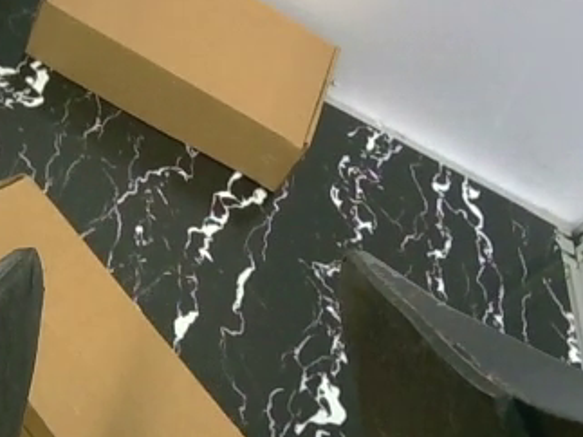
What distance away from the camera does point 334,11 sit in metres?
0.74

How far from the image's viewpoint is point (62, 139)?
56.3 centimetres

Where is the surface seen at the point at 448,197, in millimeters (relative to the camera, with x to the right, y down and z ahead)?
(166, -23, 787)

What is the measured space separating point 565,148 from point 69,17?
56.3cm

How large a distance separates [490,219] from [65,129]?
0.47 metres

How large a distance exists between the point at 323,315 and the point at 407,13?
13.14 inches

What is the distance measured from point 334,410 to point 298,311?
3.27 inches

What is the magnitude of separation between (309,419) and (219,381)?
0.07 m

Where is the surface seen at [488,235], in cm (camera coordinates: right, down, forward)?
(20.4, 1.7, 78.0)

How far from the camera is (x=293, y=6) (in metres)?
0.74

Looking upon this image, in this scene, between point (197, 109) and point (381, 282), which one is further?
point (197, 109)

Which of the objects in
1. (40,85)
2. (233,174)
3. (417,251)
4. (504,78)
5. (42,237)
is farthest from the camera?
(504,78)

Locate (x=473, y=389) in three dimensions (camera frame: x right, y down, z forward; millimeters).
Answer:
(20, 19, 83)

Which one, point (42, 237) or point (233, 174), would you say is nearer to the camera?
point (42, 237)

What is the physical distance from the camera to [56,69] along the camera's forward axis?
1.979 feet

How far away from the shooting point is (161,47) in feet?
1.96

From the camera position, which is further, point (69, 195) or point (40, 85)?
point (40, 85)

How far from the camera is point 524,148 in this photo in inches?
32.97

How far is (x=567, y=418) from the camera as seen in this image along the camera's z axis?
0.07 meters

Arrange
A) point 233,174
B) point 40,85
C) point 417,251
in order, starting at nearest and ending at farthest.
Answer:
1. point 40,85
2. point 233,174
3. point 417,251

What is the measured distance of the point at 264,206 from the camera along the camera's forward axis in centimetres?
63.6

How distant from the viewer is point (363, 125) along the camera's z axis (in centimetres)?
79.2
